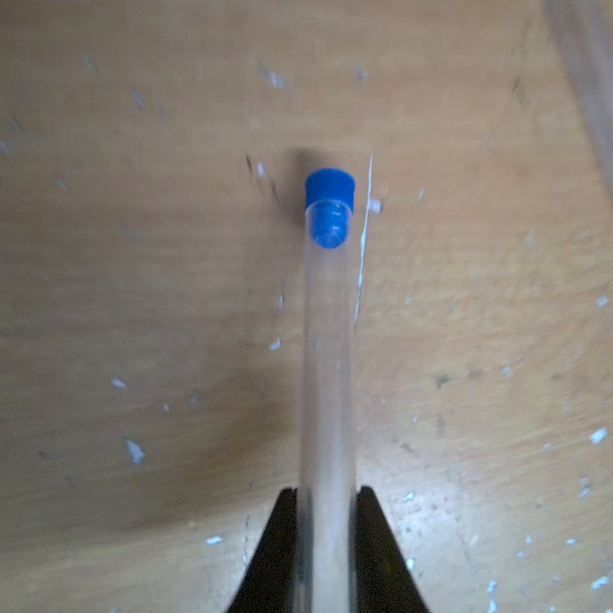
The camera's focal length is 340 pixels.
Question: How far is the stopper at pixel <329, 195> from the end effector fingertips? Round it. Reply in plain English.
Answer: Measured from the fingertips, the stopper at pixel <329, 195> is 8 cm away.

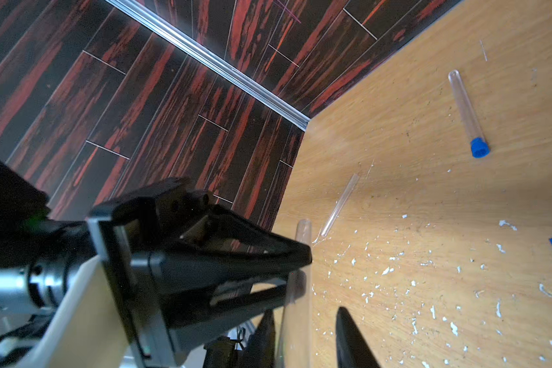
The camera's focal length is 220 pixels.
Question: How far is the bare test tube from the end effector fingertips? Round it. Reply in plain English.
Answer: Measured from the fingertips, the bare test tube is 41 cm away.

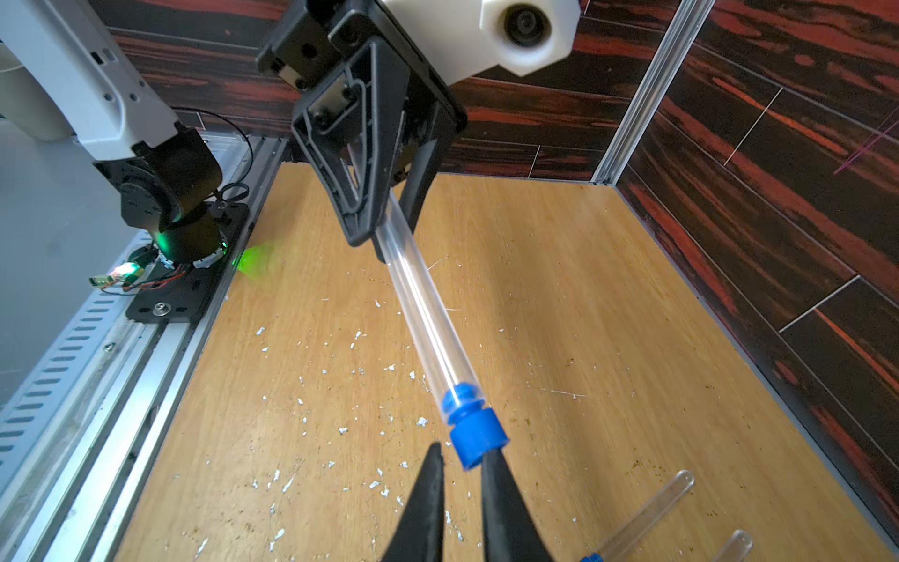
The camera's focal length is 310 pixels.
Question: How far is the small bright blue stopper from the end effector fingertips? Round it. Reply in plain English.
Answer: Measured from the fingertips, the small bright blue stopper is 1 cm away.

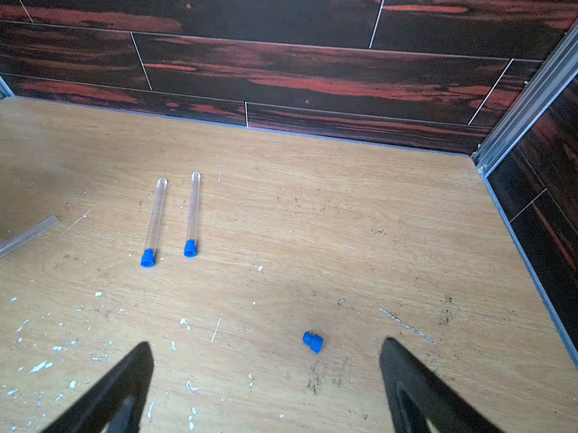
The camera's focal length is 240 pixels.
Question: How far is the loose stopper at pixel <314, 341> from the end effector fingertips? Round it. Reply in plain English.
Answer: Measured from the fingertips, the loose stopper at pixel <314, 341> is 20 cm away.

